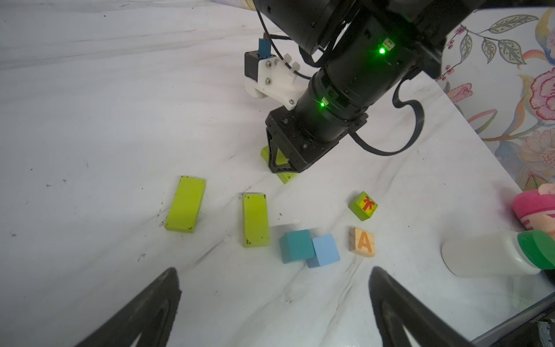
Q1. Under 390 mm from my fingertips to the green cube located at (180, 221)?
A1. Yes

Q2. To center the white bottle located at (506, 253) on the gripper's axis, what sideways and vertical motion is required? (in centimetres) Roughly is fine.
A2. Right by 29 cm, then down by 11 cm

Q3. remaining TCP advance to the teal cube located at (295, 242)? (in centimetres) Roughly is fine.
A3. 10 cm

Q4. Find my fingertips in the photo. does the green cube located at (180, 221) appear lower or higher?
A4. Higher

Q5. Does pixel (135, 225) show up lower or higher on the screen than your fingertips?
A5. Higher

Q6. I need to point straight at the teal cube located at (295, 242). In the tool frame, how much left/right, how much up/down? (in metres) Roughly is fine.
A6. Right by 0.03 m, then down by 0.09 m

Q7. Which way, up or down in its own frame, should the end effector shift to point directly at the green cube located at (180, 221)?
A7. Down

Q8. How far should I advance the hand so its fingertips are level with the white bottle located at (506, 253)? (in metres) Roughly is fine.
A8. 0.11 m

